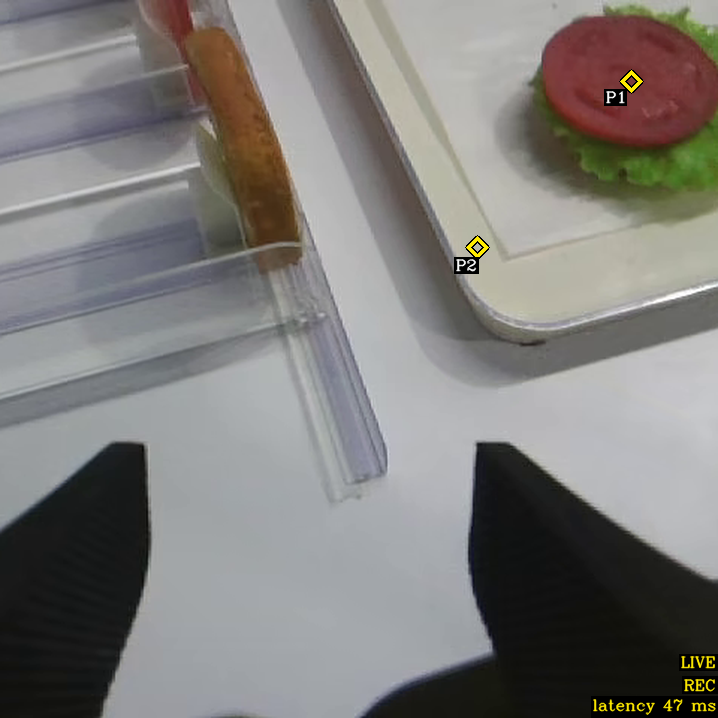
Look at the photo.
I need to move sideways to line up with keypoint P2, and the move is 8.0 cm to the right.
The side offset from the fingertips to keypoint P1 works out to 15.5 cm to the right.
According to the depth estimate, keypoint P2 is 34.2 cm from the camera.
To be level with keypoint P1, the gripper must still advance 26.4 cm.
